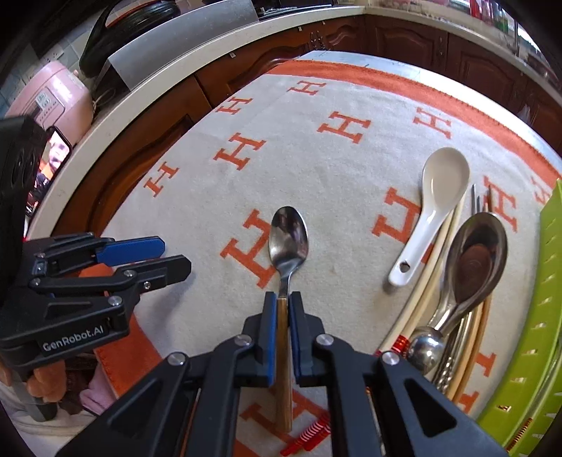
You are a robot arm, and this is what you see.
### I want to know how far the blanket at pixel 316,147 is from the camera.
Close to 18.3 centimetres.

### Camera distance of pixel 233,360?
6.7 centimetres from the camera.

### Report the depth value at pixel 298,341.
That's 7.9 centimetres.

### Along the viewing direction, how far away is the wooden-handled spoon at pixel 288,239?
Its depth is about 14.1 centimetres.

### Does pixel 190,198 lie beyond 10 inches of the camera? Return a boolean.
False

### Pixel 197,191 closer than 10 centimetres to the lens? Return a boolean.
False

